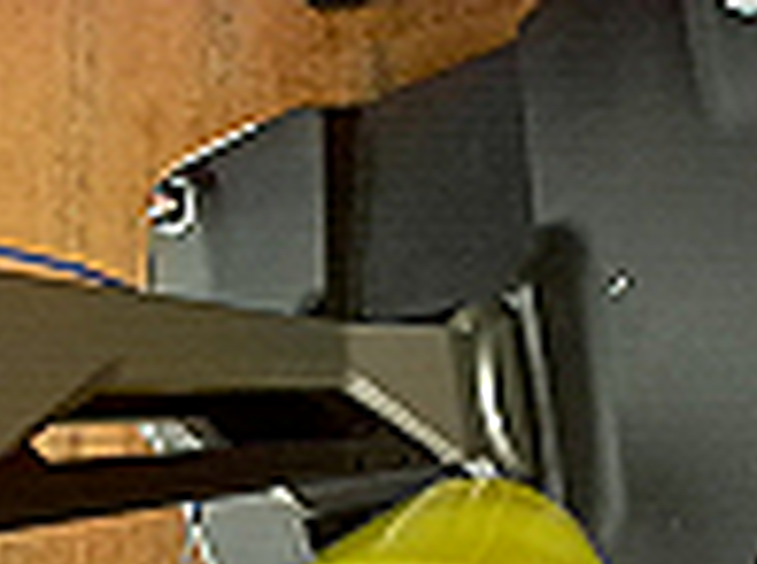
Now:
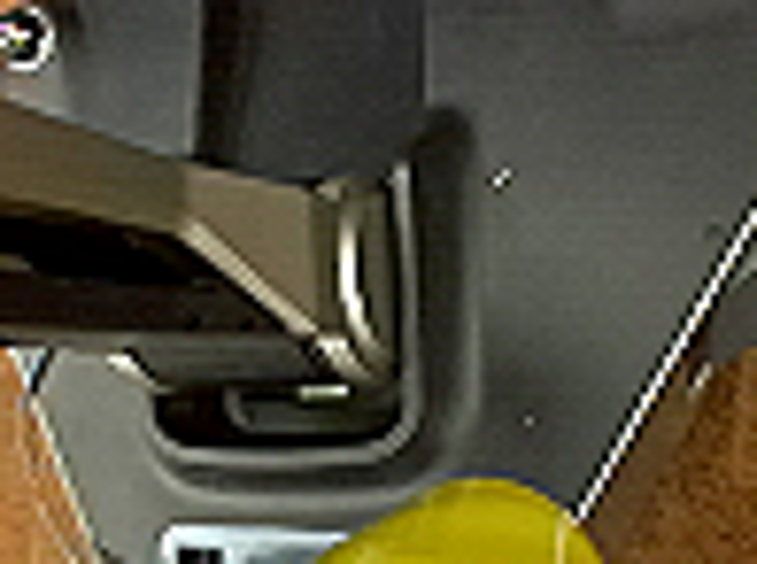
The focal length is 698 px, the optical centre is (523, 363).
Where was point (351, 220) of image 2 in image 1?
[486, 350]
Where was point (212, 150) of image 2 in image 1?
[341, 286]
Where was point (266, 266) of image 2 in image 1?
[418, 404]
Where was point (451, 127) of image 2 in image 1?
[564, 242]
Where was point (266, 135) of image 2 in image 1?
[388, 266]
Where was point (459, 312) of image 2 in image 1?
[595, 422]
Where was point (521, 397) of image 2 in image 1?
[665, 500]
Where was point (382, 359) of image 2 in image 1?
[522, 474]
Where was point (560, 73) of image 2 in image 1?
[666, 179]
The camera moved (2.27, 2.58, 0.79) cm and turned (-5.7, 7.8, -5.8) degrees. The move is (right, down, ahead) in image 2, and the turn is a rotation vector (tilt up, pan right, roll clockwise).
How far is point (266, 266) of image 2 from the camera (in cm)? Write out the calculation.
In image 1: (418, 404)
Lens distortion: small
Without the rotation = (418, 404) rotated by (5.7, -7.8, 5.8) degrees = (318, 319)
Parallax in y = 319 - 266 = 53 px
Pixels from centre = 319 - 363 = -44 px
Depth = (focal length × move down - pixels from centre × move ahead) / parallax = (698 × 2.58 - (-44) × 0.79) / 53 = (1800.84 - (-34.76)) / 53 = 1835.6 / 53 = 34.6 cm
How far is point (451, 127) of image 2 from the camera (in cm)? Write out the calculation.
In image 1: (564, 242)
Lens distortion: small
Without the rotation = (564, 242) rotated by (5.7, -7.8, 5.8) degrees = (485, 169)
Parallax in y = 169 - 127 = 42 px
Pixels from centre = 169 - 363 = -194 px
Depth = (focal length × move down - pixels from centre × move ahead) / parallax = (698 × 2.58 - (-194) × 0.79) / 42 = (1800.84 - (-153.26)) / 42 = 1954.1 / 42 = 46.5 cm
